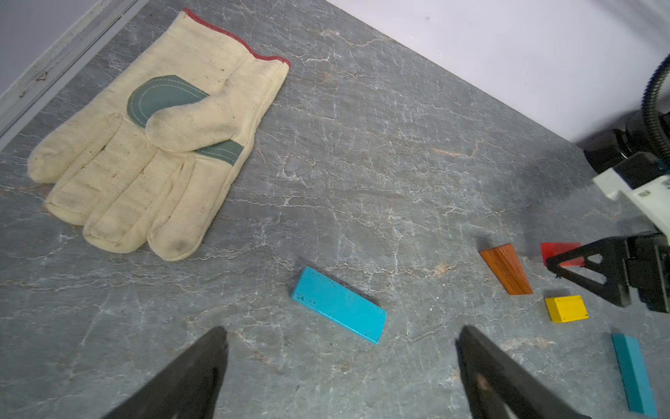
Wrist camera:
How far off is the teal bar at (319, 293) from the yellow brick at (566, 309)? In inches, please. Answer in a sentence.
Measured in 3D, the distance from the yellow brick at (566, 309) to the teal bar at (319, 293) is 13.4 inches.
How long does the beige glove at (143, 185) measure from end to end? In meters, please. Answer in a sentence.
At full length, the beige glove at (143, 185) measures close to 0.246 meters.
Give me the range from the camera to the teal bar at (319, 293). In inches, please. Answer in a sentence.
The teal bar at (319, 293) has a depth from the camera of 8.5 inches.
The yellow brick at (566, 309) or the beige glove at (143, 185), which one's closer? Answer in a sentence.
Weighing the beige glove at (143, 185) against the yellow brick at (566, 309) for camera distance, the nearer is the beige glove.
